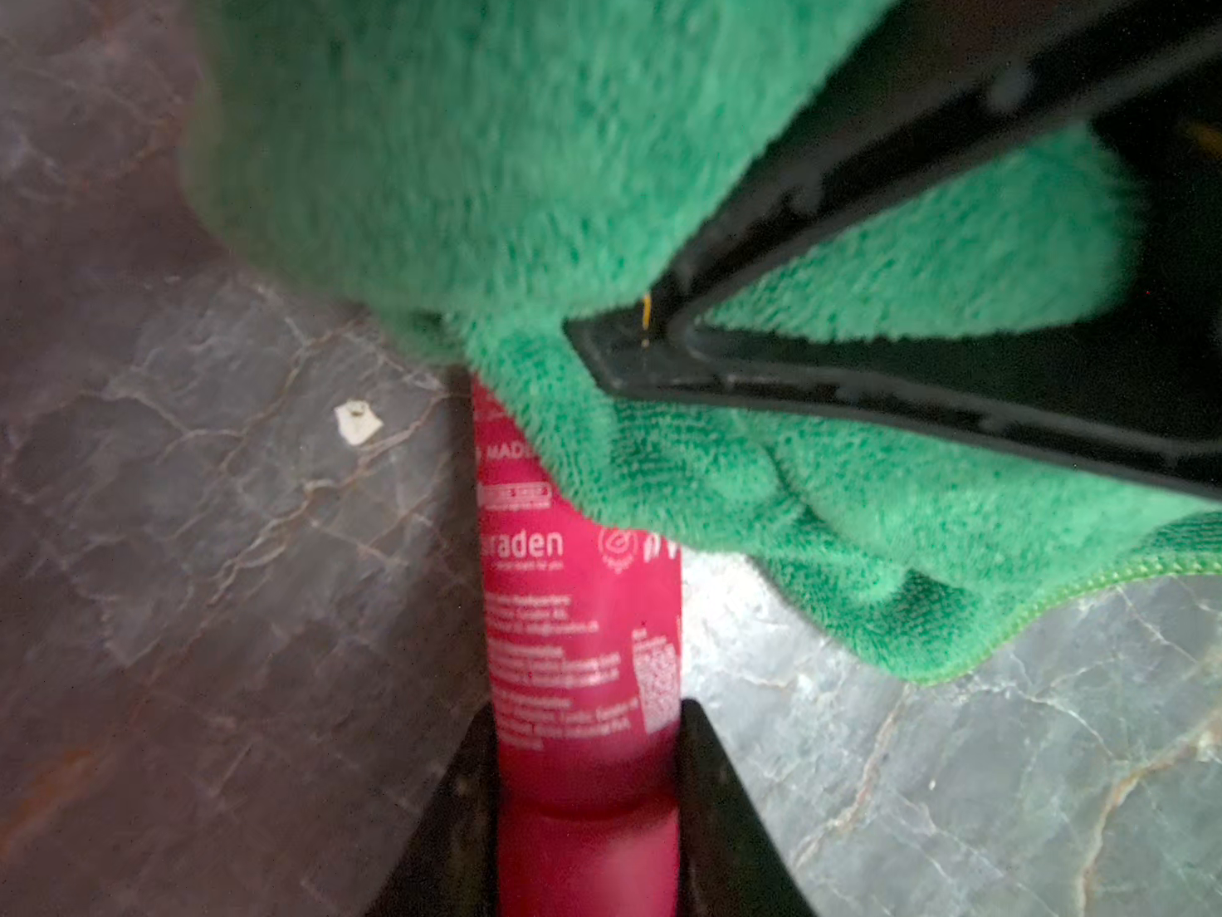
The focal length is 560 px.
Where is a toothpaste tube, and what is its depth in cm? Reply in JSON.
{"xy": [578, 627], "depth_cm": 7.6}
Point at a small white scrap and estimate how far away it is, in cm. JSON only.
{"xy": [358, 424], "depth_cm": 9.7}
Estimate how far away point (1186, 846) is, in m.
0.130
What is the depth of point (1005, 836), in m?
0.121
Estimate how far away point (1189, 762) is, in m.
0.131
